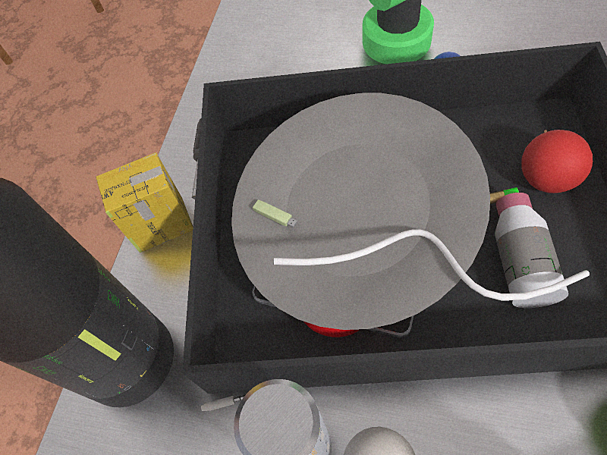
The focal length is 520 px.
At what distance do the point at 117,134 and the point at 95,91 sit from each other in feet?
0.744

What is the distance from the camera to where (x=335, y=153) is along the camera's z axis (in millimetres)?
500

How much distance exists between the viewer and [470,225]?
42.8cm

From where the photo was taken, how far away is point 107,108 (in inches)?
66.61

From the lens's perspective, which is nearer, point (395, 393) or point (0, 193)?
point (0, 193)

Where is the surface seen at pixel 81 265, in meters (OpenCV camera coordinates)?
(-0.139, 0.024, 0.323)

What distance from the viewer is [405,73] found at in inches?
20.83

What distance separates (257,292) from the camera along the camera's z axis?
0.486 metres

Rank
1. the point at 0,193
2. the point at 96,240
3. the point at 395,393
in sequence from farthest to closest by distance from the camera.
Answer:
the point at 96,240, the point at 395,393, the point at 0,193

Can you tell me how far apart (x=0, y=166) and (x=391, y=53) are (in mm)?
1461

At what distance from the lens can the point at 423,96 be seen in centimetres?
56.0

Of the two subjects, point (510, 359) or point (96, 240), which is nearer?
point (510, 359)

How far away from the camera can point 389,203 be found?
1.528 ft

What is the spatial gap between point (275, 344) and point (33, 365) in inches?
7.96

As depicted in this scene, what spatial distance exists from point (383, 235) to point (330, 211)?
0.181 feet

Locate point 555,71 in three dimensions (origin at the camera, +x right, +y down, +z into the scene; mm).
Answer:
(262, -162, 536)

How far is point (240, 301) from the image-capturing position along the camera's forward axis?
49.2cm
